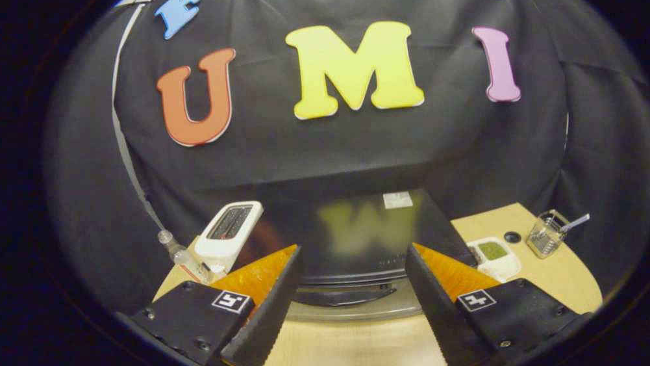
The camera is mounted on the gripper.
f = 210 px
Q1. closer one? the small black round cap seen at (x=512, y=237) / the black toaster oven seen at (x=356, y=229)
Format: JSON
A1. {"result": "black toaster oven"}

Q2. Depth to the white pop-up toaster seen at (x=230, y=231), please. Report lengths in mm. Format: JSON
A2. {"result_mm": 400}

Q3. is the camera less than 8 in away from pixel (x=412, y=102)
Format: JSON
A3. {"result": false}

